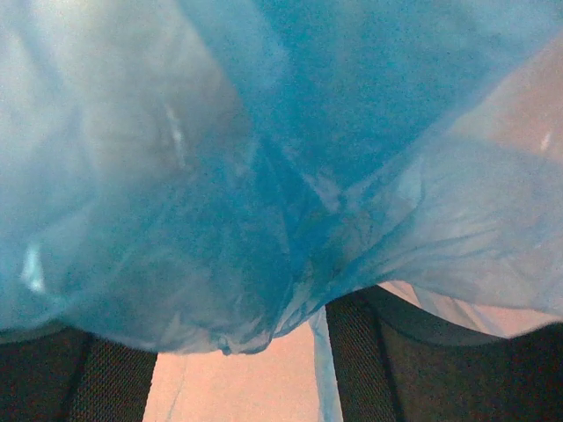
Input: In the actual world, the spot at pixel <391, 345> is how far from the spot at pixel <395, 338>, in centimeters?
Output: 0.2 cm
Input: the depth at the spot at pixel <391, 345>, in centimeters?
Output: 7.1 cm
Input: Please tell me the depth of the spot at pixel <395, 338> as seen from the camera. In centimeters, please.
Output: 7.0 cm
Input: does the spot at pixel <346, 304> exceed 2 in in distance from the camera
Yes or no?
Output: yes
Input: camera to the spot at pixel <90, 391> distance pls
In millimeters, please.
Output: 75 mm
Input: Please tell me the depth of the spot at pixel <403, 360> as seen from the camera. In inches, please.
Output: 2.5 in
